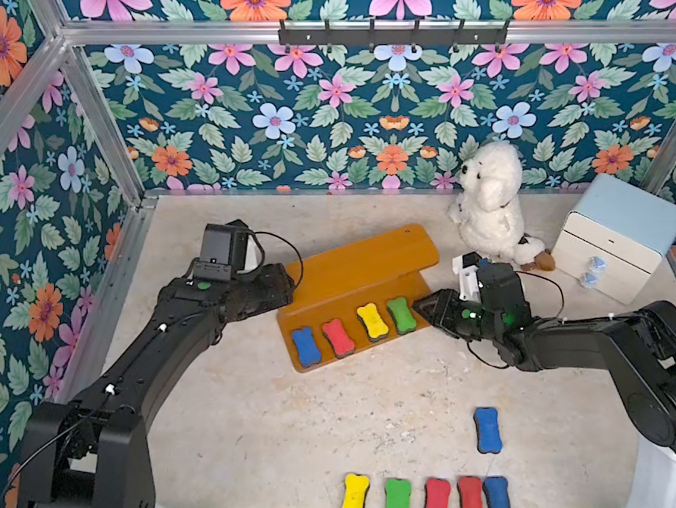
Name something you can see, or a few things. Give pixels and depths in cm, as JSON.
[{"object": "large cream plush dog", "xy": [489, 206], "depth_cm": 99.0}]
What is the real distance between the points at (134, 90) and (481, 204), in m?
0.714
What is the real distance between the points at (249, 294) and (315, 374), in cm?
27.0
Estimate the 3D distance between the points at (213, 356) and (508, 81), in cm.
76.6
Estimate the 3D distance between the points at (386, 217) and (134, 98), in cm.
57.3
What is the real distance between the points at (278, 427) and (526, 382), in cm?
43.6
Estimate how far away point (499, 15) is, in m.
0.955
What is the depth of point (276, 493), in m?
0.832
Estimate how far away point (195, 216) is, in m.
1.196
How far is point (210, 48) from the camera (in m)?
0.994
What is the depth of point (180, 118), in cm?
111.7
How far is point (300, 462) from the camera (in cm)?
86.0
